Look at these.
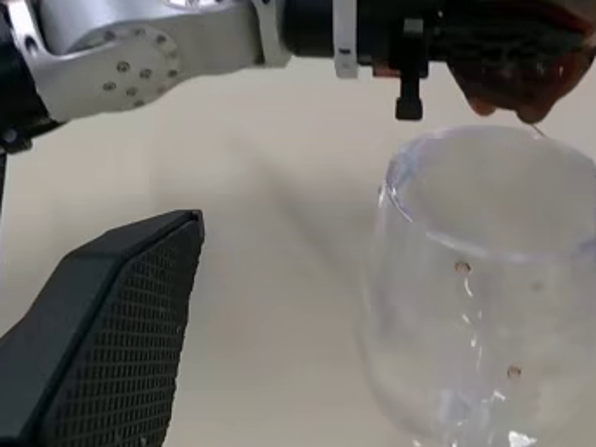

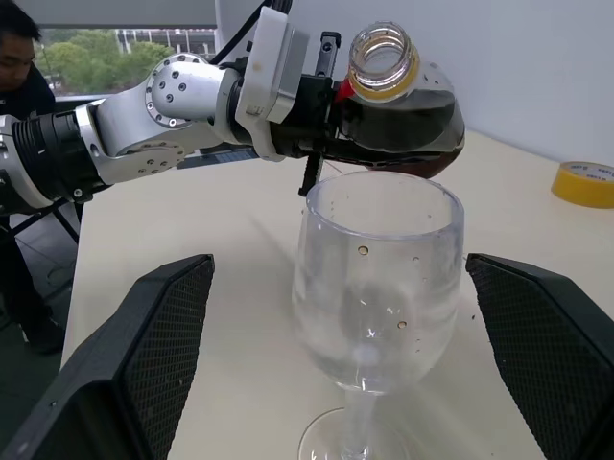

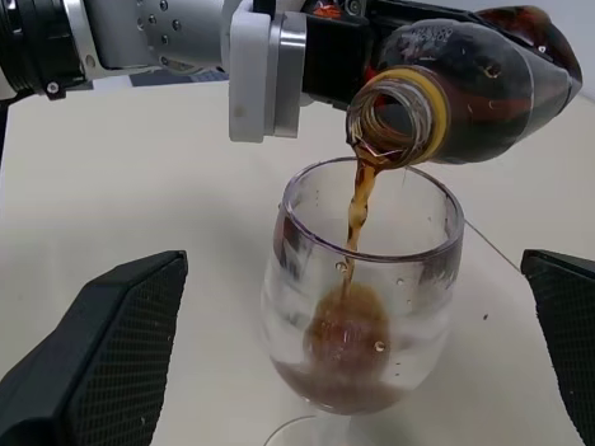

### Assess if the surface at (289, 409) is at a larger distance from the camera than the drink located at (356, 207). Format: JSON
{"result": true}

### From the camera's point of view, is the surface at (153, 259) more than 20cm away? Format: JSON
{"result": false}

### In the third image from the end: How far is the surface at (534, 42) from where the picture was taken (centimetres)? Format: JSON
{"result_cm": 29.2}

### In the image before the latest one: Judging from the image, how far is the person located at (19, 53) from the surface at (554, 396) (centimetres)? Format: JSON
{"result_cm": 120.4}

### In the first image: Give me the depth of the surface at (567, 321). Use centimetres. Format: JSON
{"result_cm": 15.7}

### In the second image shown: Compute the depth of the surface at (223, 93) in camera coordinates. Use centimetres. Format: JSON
{"result_cm": 25.4}

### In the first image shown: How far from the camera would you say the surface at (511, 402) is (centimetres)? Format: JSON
{"result_cm": 16.8}

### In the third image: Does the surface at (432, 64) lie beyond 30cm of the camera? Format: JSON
{"result": false}

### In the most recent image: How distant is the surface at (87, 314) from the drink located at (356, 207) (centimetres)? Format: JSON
{"result_cm": 12.0}

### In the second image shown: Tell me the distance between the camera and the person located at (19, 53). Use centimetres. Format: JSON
{"result_cm": 90.5}

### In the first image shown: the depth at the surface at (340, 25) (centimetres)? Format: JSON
{"result_cm": 30.1}

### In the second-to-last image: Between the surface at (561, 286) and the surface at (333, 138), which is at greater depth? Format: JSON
{"result": "surface at (333, 138)"}

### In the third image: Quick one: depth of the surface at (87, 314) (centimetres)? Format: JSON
{"result_cm": 7.1}

